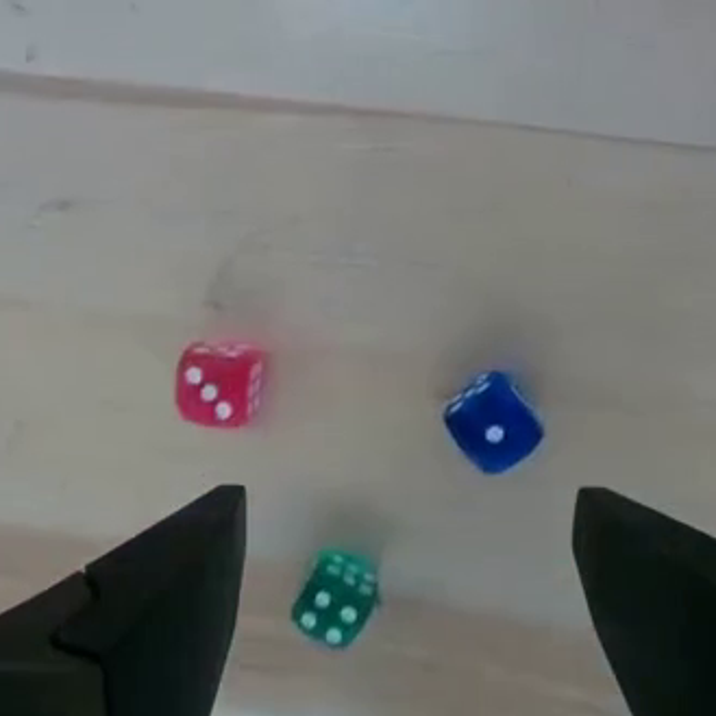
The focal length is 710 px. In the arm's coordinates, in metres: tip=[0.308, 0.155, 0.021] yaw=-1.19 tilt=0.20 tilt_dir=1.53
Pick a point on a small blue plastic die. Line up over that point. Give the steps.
Small blue plastic die: pixel (490, 414)
Where the gripper would land: (428, 440)
Error right in the image ~ 0.011 m
Error up in the image ~ 0.009 m
Image right, in the arm's axes = (cos(yaw), sin(yaw)) = (cos(-1.19), sin(-1.19)) = (0.372, -0.928)
Image up, in the arm's axes = (-sin(yaw), cos(yaw)) = (0.928, 0.372)
Move = error right * image right + error up * image up = 0.011 * (0.372, -0.928) + 0.009 * (0.928, 0.372) = (0.012, -0.007) m
New position = tip + move = (0.308, 0.155) + (0.012, -0.007) = (0.320, 0.148) m
Distance to move = sqrt(0.012**2 + (-0.007)**2) = 0.014 m
Lined up already (within 0.02 m)? 0.014 < 0.02, so yes
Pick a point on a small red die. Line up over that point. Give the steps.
Small red die: pixel (220, 375)
Where the gripper would land: (428, 440)
Error right in the image ~ -0.037 m
Error up in the image ~ 0.015 m
Image right, in the arm's axes = (cos(yaw), sin(yaw)) = (cos(-1.19), sin(-1.19)) = (0.372, -0.928)
Image up, in the arm's axes = (-sin(yaw), cos(yaw)) = (0.928, 0.372)
Move = error right * image right + error up * image up = -0.037 * (0.372, -0.928) + 0.015 * (0.928, 0.372) = (0.000, 0.040) m
New position = tip + move = (0.308, 0.155) + (0.000, 0.040) = (0.308, 0.195) m
Distance to move = sqrt(0.000**2 + 0.040**2) = 0.040 m
Lined up already (within 0.02 m)? 0.040 >= 0.02, so no
